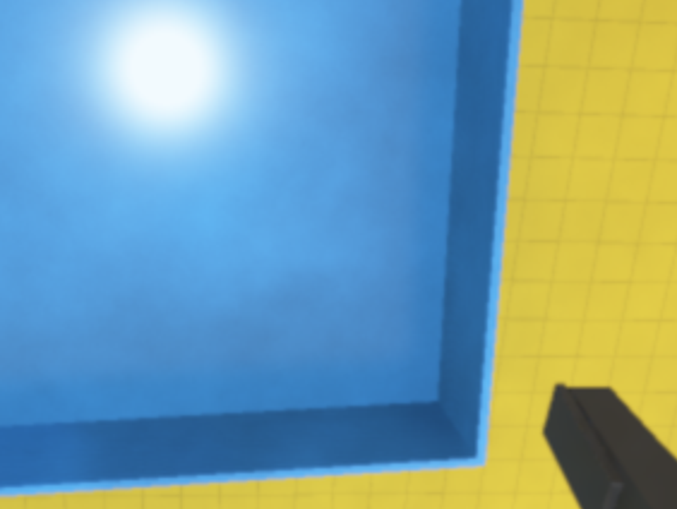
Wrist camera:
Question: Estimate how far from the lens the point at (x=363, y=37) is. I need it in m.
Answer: about 0.215 m

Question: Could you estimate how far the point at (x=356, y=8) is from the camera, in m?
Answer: about 0.212 m

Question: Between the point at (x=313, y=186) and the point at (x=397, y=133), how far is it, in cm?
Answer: about 3.1 cm

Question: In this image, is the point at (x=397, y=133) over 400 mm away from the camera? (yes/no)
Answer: no

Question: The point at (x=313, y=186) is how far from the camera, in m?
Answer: about 0.224 m

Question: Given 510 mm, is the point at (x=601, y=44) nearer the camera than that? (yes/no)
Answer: yes

